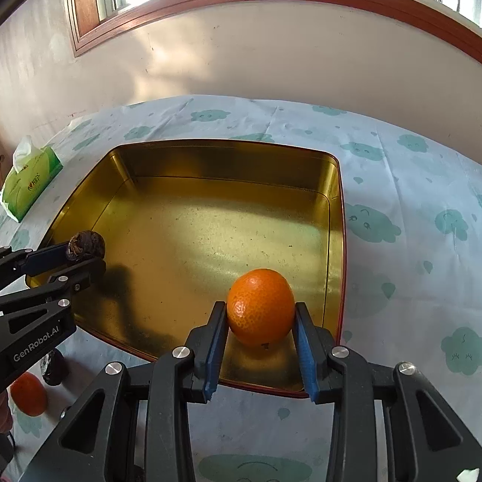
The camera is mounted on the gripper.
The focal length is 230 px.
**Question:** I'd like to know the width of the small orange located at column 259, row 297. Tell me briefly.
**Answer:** The small orange located at column 259, row 297: about 1.3 inches.

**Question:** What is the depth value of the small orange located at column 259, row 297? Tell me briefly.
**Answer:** Depth: 4.0 inches.

